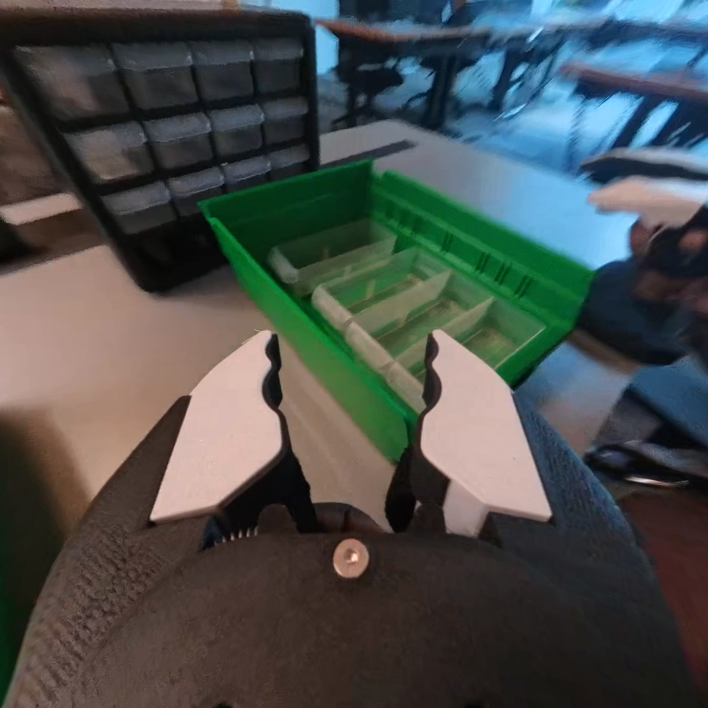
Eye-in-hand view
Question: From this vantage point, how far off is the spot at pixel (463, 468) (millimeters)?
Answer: Looks like 68 millimeters.

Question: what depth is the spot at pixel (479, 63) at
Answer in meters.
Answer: 3.380 meters.

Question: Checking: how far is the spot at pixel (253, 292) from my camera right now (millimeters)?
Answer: About 309 millimeters from the camera.

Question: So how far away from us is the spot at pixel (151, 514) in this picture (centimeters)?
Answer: Roughly 6.0 centimeters.

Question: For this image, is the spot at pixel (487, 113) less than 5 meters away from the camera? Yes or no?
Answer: Yes

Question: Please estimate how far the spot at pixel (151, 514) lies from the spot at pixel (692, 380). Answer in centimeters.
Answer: That's roughly 58.4 centimeters.

